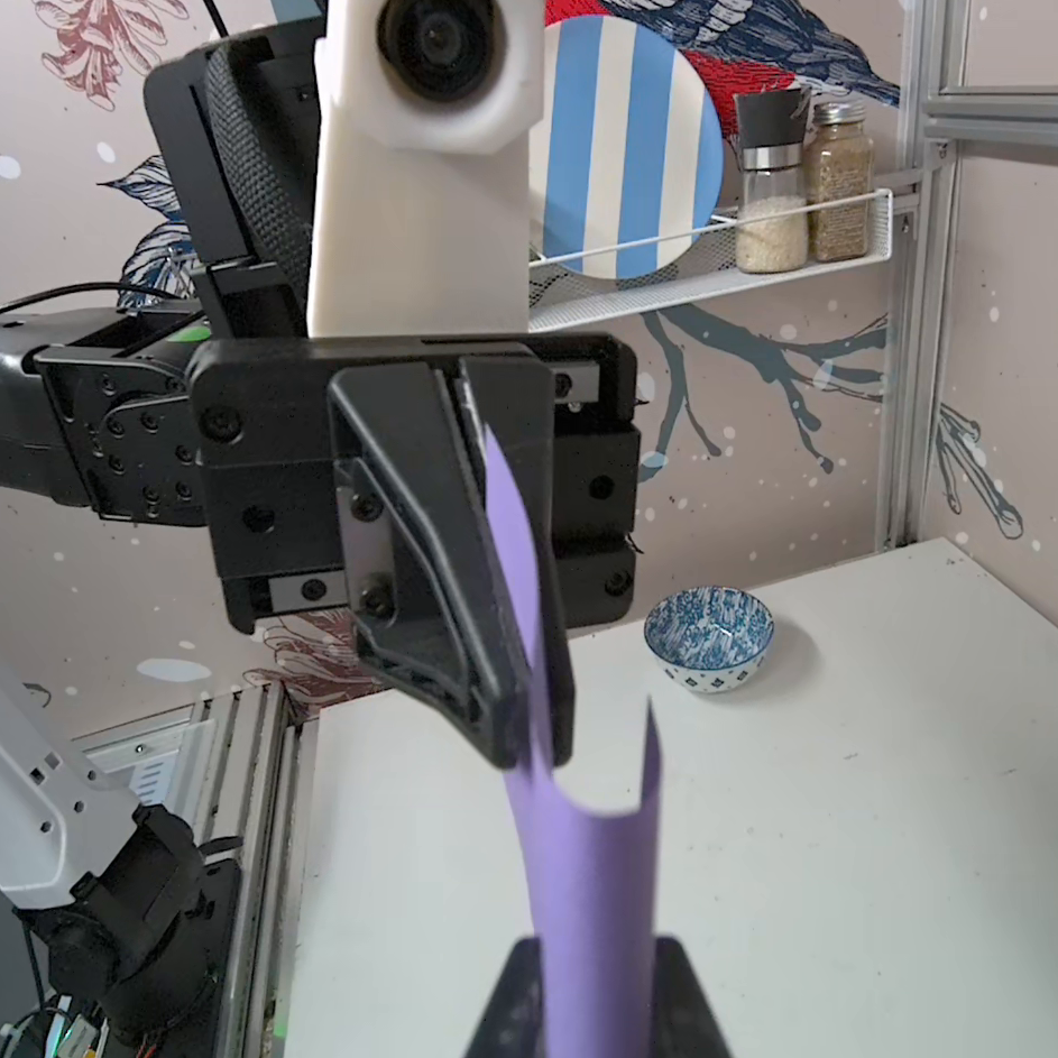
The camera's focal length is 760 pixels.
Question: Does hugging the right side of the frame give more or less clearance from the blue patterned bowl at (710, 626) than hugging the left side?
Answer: less

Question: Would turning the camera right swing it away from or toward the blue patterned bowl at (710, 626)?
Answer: toward

